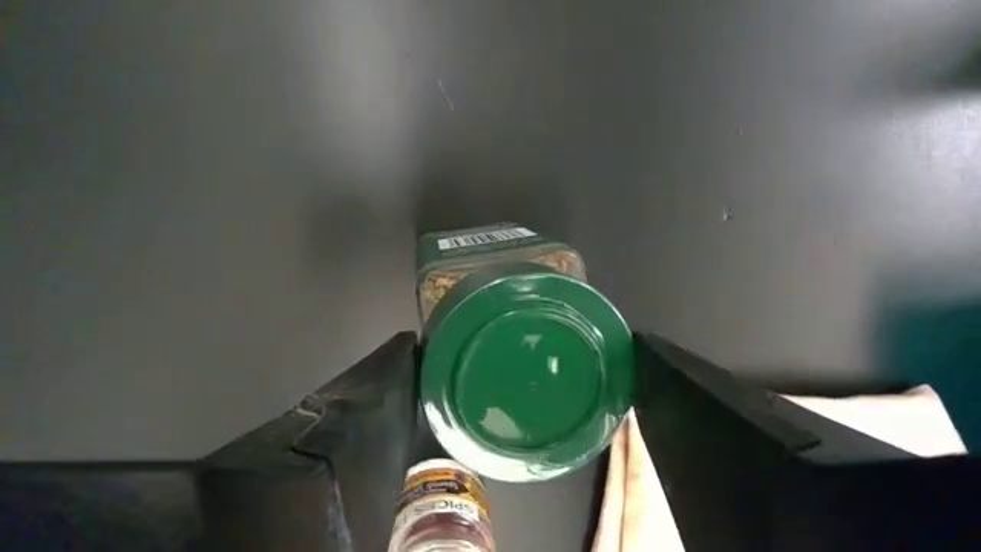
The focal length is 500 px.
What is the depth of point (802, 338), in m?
0.227
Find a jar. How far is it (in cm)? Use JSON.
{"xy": [440, 512], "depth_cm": 18.3}
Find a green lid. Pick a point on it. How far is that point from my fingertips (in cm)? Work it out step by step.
Where the fingertips would meet: pixel (536, 359), depth ~ 10.9 cm
Green lid: pixel (529, 344), depth ~ 9.4 cm
Forward = object depth - fingertip depth = 9.4 - 10.9 = -1.5 cm
Right of the fingertips ~ -0.3 cm
Down from the fingertips ~ -0.5 cm
Distance = sqrt(forward**2 + right**2 + down**2) = sqrt((-1.5)**2 + (-0.3)**2 + (-0.5)**2) = 1.6 cm
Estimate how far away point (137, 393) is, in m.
0.201
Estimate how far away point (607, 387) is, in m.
0.098
